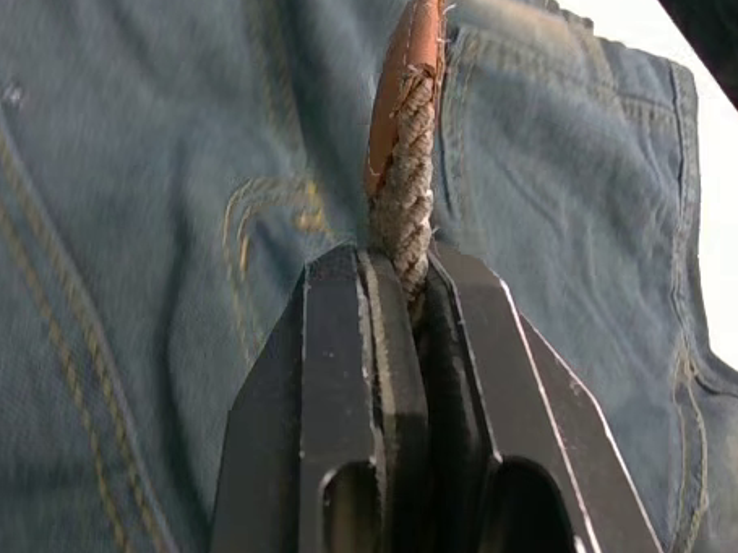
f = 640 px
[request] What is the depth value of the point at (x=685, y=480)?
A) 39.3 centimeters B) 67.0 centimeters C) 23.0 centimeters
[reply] C
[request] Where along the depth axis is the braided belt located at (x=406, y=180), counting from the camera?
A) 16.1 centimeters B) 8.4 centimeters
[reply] B
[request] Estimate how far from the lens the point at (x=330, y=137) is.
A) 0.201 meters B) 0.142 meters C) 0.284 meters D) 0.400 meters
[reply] A
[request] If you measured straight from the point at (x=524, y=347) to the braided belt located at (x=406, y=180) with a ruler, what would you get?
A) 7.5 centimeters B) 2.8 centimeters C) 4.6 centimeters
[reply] B
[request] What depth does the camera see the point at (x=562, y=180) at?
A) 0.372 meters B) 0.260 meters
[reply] B
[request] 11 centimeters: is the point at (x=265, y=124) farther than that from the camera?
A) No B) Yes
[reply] B
